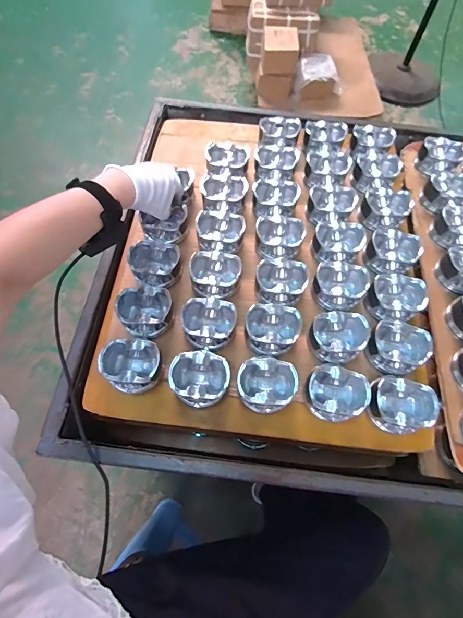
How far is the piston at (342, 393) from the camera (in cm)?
48.2
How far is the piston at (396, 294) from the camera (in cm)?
54.5
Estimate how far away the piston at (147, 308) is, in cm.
52.2
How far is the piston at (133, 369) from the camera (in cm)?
48.4
